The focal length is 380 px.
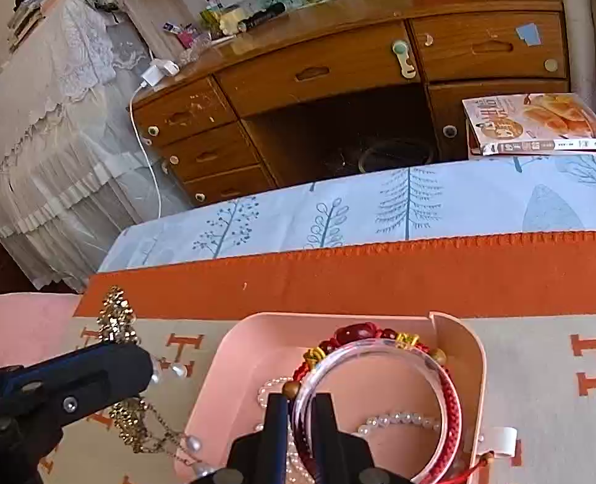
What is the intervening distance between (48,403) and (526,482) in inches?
9.05

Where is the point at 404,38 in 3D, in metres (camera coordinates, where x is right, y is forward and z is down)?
(0.220, 0.702, -0.444)

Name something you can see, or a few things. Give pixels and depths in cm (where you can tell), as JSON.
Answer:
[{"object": "red beaded cord", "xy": [383, 368]}, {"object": "pink tray", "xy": [473, 374], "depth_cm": 18.2}]

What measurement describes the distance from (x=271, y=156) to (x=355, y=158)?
0.981ft

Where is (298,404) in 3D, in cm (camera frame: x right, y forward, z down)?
(0.0, 11.3, 5.2)

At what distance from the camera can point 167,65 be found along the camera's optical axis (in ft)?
3.288

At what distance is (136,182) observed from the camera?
47.64 inches

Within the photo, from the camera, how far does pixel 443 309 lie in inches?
10.01

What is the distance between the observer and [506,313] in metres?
0.231

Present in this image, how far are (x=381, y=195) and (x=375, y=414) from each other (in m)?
0.222

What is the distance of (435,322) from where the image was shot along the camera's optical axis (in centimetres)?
20.5

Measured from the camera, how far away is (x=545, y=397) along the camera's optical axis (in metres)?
0.180

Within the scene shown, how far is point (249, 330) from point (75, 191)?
4.289 feet

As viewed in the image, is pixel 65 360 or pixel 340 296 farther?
pixel 340 296

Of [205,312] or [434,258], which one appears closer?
[434,258]

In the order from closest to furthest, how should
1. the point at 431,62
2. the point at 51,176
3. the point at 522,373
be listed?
the point at 522,373 < the point at 431,62 < the point at 51,176

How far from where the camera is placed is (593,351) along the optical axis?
18.3cm

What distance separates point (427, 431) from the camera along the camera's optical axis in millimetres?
197
